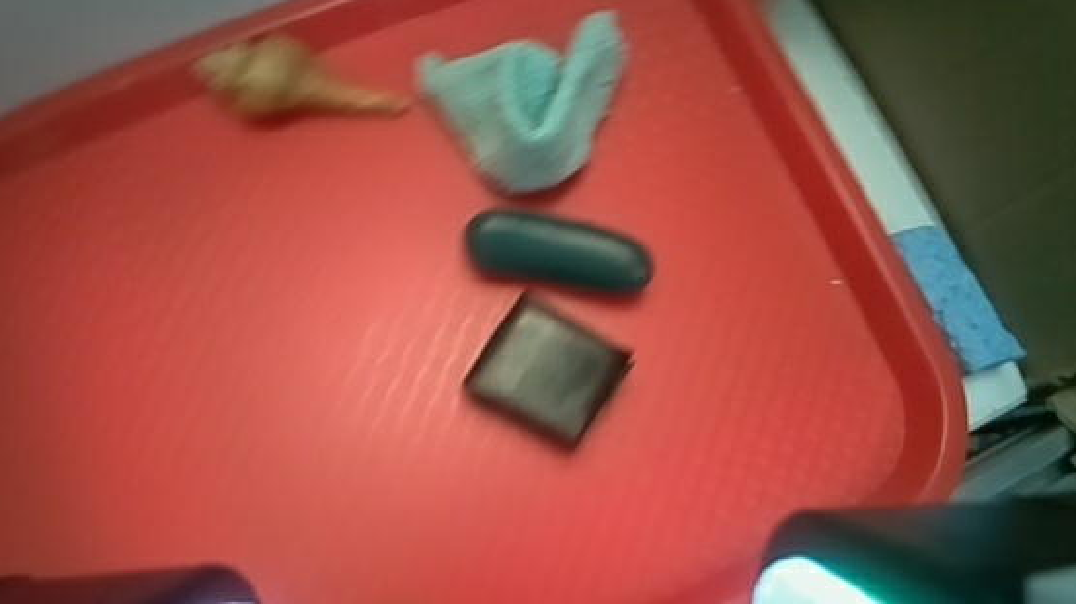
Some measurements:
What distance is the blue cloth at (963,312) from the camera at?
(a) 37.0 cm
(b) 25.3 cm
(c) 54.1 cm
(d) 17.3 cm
(b) 25.3 cm
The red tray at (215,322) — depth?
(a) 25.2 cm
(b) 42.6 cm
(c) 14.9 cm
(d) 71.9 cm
(a) 25.2 cm
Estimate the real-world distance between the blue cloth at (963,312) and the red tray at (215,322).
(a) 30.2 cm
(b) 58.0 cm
(a) 30.2 cm
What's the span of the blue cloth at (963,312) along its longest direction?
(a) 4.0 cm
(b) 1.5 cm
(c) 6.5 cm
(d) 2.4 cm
(c) 6.5 cm
